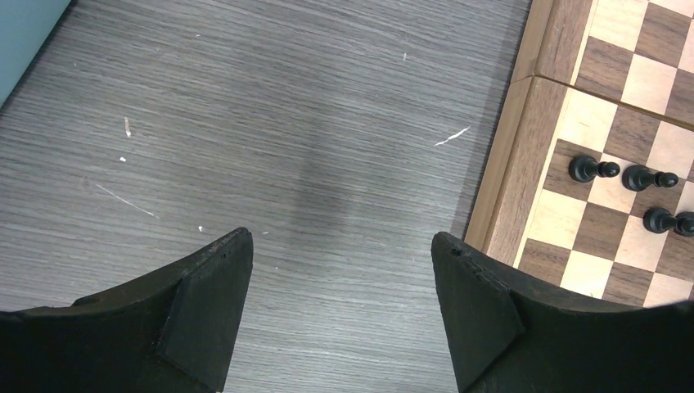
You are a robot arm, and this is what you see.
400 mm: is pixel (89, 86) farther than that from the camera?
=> no
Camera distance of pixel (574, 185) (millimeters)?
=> 203
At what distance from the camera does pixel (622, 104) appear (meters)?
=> 0.203
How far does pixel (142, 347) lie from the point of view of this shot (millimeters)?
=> 70
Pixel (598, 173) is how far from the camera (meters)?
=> 0.187
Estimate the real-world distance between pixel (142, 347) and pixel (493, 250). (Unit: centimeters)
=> 18.0
